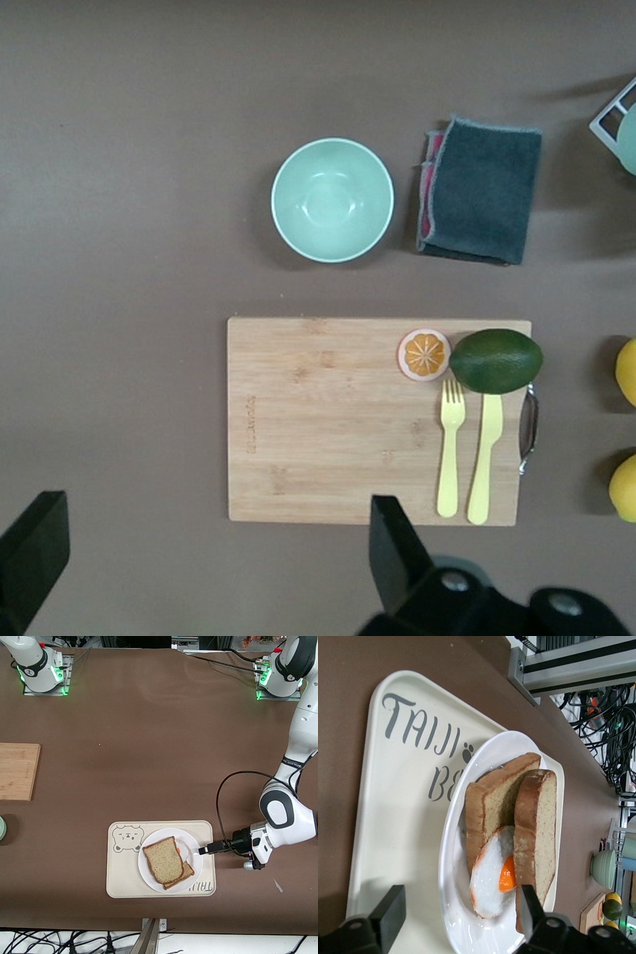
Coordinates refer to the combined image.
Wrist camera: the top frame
Prompt: Say how far the tool tip is from the bamboo cutting board at (334, 418).
Response: Approx. 0.422 m.

